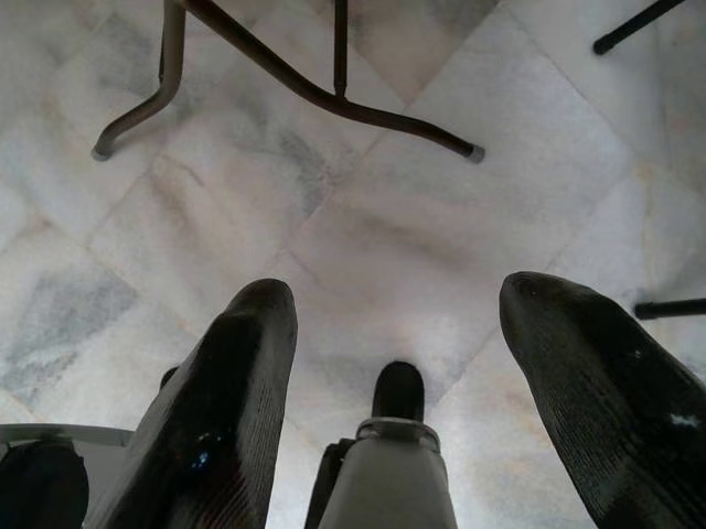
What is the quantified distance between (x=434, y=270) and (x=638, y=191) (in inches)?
12.79

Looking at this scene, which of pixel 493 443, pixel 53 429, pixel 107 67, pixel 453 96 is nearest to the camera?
pixel 53 429

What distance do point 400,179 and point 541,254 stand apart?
0.771 ft

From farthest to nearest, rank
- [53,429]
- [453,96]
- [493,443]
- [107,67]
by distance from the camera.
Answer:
1. [107,67]
2. [453,96]
3. [493,443]
4. [53,429]

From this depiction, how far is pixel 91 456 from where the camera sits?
14.06 inches

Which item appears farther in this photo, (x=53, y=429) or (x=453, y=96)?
(x=453, y=96)

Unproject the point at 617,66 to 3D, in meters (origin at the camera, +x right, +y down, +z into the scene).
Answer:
(0.413, -0.306, 0.697)

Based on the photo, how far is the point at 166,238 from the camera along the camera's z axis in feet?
2.328

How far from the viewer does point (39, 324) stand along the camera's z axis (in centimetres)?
70.7

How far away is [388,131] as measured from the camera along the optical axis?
70.2cm

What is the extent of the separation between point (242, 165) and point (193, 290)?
21.2 centimetres

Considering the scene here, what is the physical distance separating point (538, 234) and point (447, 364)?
23.4cm

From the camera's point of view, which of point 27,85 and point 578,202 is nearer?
point 578,202

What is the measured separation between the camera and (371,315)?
2.146 feet

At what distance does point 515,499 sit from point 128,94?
89.0 cm

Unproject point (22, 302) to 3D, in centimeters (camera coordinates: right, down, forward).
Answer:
(-53.8, 6.8, 71.7)

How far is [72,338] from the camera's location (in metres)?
0.696

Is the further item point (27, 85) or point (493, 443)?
point (27, 85)

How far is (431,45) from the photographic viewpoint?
2.389ft

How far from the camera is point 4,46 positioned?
0.855 m

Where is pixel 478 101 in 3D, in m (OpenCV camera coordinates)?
(0.195, -0.251, 0.702)

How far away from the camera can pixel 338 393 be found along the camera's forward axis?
2.099ft

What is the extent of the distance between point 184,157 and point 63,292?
29.2 cm
